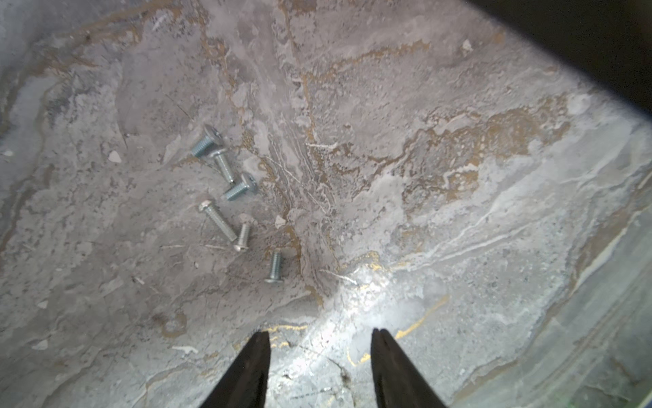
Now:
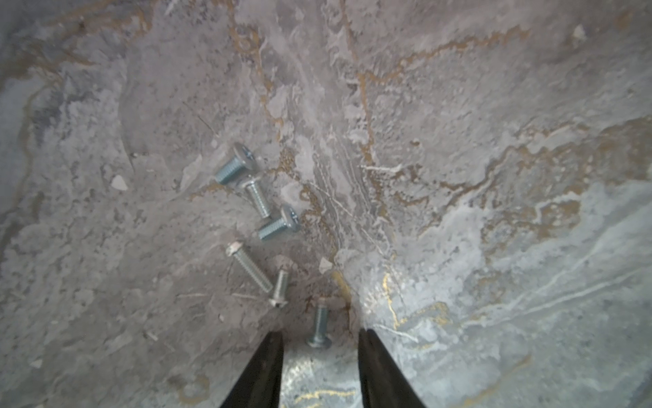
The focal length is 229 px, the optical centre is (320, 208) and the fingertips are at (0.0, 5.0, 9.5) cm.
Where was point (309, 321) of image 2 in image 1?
[268, 267]
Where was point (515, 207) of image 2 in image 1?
[428, 176]
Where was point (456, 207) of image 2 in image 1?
[382, 176]
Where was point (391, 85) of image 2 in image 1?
[326, 83]
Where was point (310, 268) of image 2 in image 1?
[267, 224]
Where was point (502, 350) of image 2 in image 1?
[425, 290]
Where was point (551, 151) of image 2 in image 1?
[453, 133]
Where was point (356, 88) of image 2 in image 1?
[300, 85]
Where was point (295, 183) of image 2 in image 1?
[254, 157]
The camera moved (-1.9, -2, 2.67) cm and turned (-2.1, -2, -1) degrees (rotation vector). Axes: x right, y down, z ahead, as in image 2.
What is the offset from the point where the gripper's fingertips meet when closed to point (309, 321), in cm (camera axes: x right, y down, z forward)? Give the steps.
Same point in image 1: (268, 267)
Lens distortion: small
Corrected for the turn = (268, 267) rotated by (2.1, 2, 1) degrees = (276, 257)
Shift in y = 257 − 321 = -64 px
Pixels from centre = 257 − 208 = 49 px
Depth = (focal length × move down − pixels from centre × move ahead) ÷ shift = (229 × (-2) − 49 × 2.67) ÷ (-64) = (-458 − 130.83) ÷ (-64) = -588.83 ÷ (-64) = 9.2 cm
Right of the camera ≈ -0.4 cm
Down from the camera ≈ 4.2 cm
Offset = (right, down, depth) − fingertips = (-0.4, 4.2, 9.2) − (0.0, 5.0, 9.5) = (-0.4, -0.8, -0.3) cm
Is that point where the fingertips would close? yes
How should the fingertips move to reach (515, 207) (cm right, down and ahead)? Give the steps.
Same point in image 1: (428, 176)
Lens distortion: small
Corrected for the turn = (428, 176) rotated by (2.1, 2, 1) degrees = (439, 169)
Shift in x = 439 − 515 = -76 px
Pixels from centre = 439 − 320 = 119 px
Depth = (focal length × move right − pixels from centre × move ahead) ÷ shift = (229 × (-1.9) − 119 × 2.67) ÷ (-76) = (-435.1 − 317.73) ÷ (-76) = -752.83 ÷ (-76) = 9.9 cm
Right of the camera = (x − centre x) × depth ÷ focal length = (515 − 320) × 9.9 ÷ 229 = 8.4 cm
Down from the camera = (y − centre y) × depth ÷ focal length = (207 − 208) × 9.9 ÷ 229 = 0.0 cm
Offset = (right, down, depth) − fingertips = (8.4, 0.0, 9.9) − (0.0, 5.0, 9.5) = (8.4, -5.0, 0.4) cm
Is that point where the fingertips would close? no
